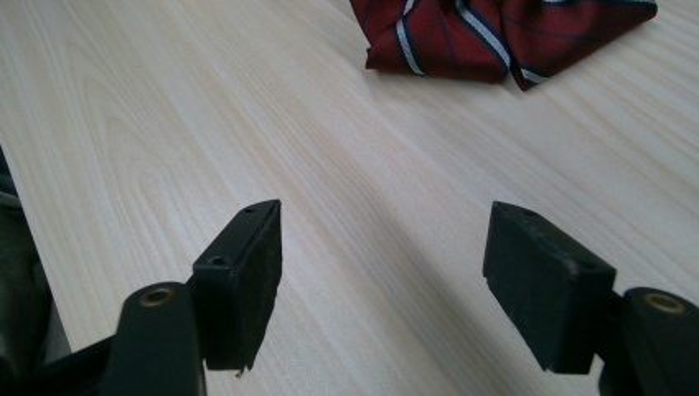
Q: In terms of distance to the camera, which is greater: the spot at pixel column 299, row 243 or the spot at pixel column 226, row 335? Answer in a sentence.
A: In this photo, of the spot at pixel column 299, row 243 and the spot at pixel column 226, row 335, the more distant one is the spot at pixel column 299, row 243.
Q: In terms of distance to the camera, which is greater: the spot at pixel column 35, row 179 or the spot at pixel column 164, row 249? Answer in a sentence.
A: In this photo, of the spot at pixel column 35, row 179 and the spot at pixel column 164, row 249, the more distant one is the spot at pixel column 35, row 179.
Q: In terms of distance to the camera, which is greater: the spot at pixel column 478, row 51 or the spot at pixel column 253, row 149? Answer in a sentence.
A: In this photo, of the spot at pixel column 478, row 51 and the spot at pixel column 253, row 149, the more distant one is the spot at pixel column 253, row 149.
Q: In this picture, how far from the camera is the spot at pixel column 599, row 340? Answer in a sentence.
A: The spot at pixel column 599, row 340 sits 6.9 centimetres from the camera.
